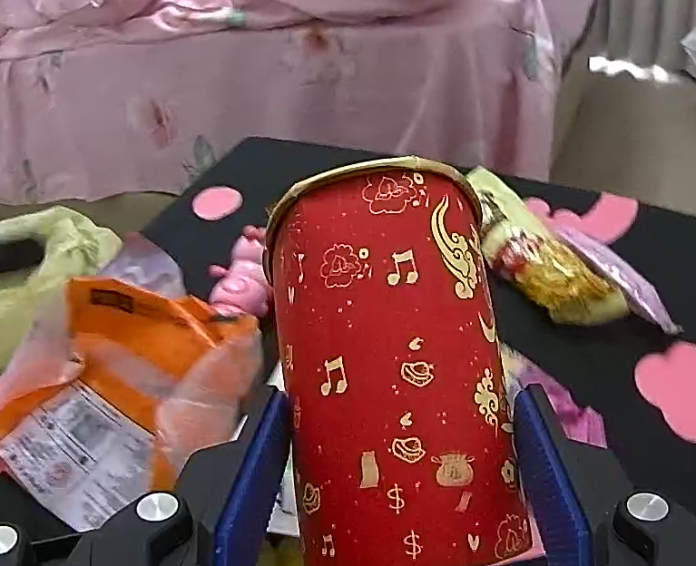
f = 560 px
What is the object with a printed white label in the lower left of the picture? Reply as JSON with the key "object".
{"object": "orange plastic package"}
How far is the surface at (196, 43) away from the black table at (681, 521) (cm)? Answer in JSON.
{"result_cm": 74.0}
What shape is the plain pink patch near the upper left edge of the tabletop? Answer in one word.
Oval
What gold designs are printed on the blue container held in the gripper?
The container is red, not blue.
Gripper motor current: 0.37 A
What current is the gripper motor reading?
0.37 A
